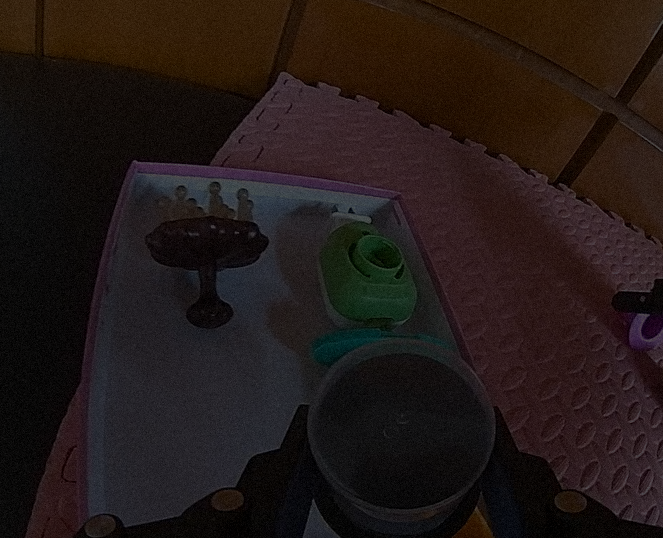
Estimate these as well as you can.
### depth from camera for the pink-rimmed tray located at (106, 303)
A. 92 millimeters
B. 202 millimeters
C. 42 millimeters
B

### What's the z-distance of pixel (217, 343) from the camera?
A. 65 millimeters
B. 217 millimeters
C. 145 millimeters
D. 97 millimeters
B

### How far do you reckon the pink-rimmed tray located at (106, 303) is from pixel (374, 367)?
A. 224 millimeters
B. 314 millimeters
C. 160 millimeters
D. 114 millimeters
C

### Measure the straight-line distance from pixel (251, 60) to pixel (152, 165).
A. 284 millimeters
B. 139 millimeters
A

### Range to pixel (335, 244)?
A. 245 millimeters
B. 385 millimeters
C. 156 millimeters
A

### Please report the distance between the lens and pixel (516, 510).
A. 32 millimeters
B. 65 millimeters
B

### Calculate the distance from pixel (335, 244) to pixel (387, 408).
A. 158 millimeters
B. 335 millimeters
A

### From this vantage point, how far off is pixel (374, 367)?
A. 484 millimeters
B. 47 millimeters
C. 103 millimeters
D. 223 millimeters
C

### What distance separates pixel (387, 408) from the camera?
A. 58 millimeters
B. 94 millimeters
B

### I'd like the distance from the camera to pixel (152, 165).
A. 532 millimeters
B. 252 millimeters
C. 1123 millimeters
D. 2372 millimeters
B

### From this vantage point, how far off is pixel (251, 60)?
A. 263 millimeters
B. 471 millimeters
B

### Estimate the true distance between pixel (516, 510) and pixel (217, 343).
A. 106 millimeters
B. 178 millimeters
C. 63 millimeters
B

